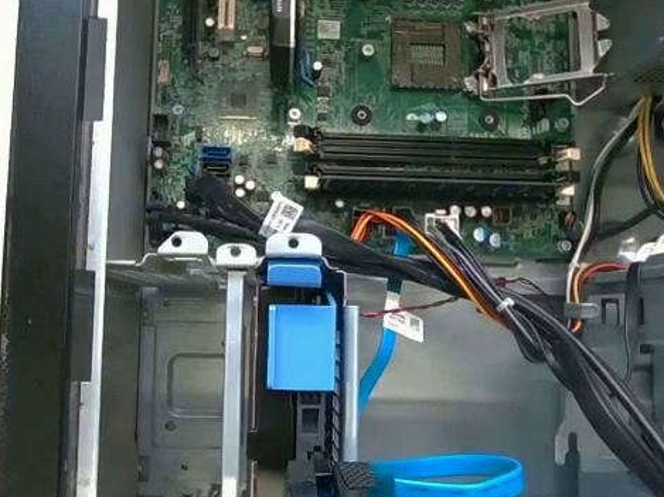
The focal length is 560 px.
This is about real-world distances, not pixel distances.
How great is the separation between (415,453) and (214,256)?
0.212 metres

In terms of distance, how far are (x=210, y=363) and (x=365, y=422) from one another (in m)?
0.097

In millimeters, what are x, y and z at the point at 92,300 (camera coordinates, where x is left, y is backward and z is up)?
(69, -156, -15)

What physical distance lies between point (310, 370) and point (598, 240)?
240 millimetres

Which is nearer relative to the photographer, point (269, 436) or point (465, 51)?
point (269, 436)

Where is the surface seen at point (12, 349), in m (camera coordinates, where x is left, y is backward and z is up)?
(0.088, -0.146, -0.027)

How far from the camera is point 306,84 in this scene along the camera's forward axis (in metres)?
0.320

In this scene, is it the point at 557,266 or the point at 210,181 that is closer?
the point at 210,181

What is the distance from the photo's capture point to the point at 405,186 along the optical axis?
1.009 feet

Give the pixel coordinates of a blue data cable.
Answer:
(448, 479)

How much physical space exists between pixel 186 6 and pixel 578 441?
0.315 meters

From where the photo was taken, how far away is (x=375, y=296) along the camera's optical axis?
28.0 cm

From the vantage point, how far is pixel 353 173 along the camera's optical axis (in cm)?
30.9

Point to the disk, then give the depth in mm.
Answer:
(298,421), 173 mm

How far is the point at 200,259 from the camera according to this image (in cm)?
17.4

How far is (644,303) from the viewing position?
268 millimetres

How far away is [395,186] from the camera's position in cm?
30.7

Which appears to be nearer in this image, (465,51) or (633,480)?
(633,480)

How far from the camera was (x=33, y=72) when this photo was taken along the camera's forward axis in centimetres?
15.5
